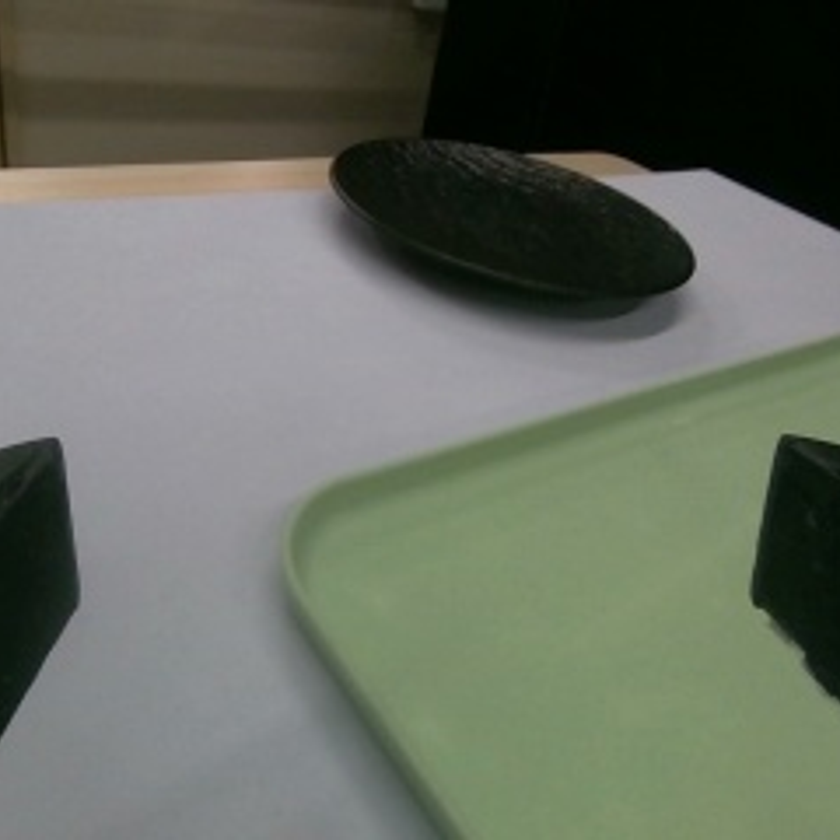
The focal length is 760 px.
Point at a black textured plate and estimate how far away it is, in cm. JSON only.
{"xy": [484, 208], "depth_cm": 46.2}
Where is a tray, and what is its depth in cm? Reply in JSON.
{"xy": [589, 698], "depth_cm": 19.3}
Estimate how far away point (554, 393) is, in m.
0.320
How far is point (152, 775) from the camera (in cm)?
16.1
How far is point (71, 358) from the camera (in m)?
0.274
